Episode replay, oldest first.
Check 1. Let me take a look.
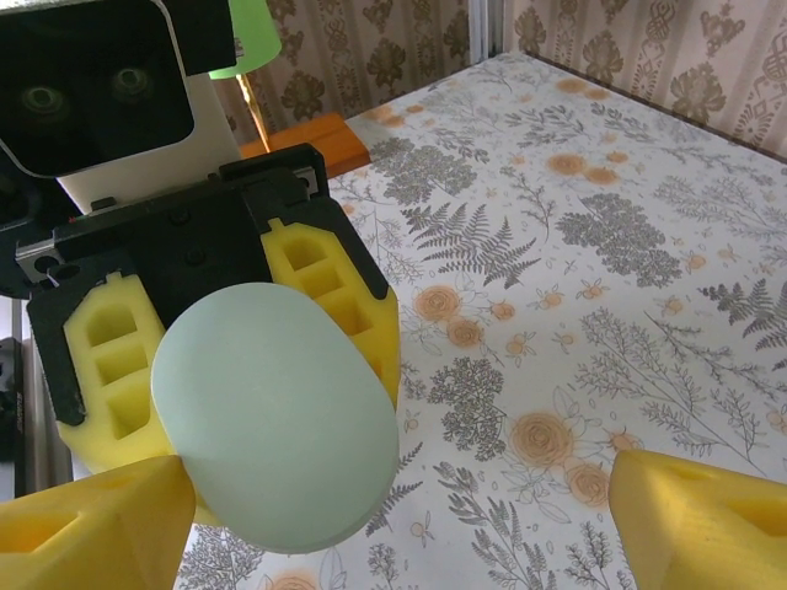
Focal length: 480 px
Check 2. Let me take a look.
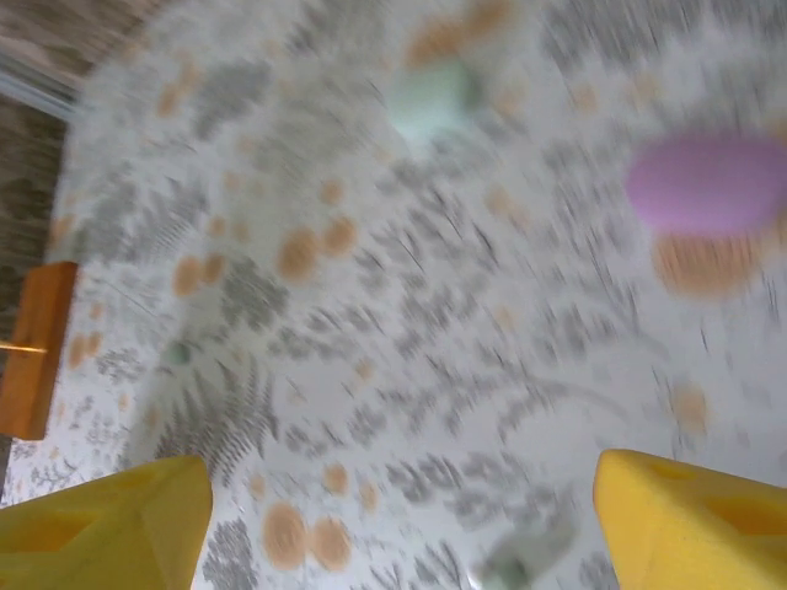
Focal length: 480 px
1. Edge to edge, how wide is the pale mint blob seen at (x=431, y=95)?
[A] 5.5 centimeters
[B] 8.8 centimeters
[A]
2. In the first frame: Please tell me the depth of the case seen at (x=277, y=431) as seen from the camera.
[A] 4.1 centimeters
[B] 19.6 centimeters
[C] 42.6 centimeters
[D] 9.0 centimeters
[D]
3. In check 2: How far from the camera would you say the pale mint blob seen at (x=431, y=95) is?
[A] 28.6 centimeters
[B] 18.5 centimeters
[A]
